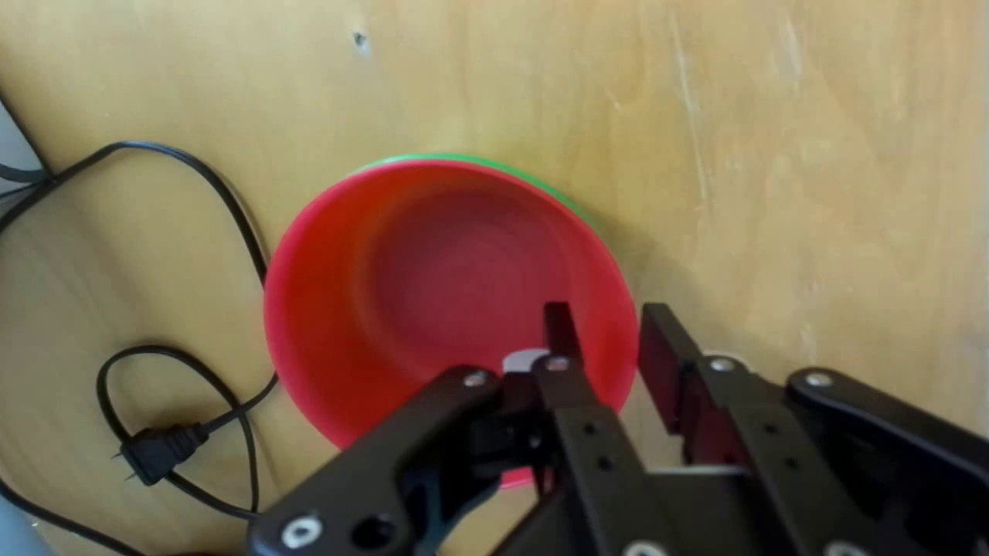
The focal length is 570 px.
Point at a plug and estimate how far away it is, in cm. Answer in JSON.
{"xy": [156, 449], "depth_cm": 26.4}
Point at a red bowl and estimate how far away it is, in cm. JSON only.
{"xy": [423, 259], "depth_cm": 21.9}
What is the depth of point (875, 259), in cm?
20.5
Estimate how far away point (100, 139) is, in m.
0.22
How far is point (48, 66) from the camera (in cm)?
21.4
